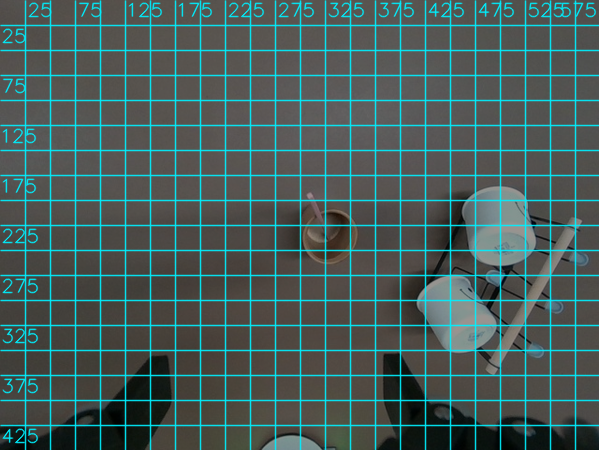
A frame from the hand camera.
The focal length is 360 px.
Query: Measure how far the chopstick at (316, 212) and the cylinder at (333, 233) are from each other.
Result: roughly 8.3 cm
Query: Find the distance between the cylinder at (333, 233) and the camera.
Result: roughly 62.5 cm
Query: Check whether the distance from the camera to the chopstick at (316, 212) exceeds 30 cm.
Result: yes
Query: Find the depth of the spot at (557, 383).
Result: roughly 72.4 cm
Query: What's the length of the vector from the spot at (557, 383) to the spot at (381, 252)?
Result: roughly 46.3 cm
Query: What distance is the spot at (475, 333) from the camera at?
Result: roughly 52.5 cm
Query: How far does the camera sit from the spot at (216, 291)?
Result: roughly 67.0 cm
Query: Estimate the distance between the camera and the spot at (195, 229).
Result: roughly 64.5 cm
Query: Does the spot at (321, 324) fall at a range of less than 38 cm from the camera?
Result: no
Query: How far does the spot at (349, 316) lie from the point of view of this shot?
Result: roughly 68.6 cm
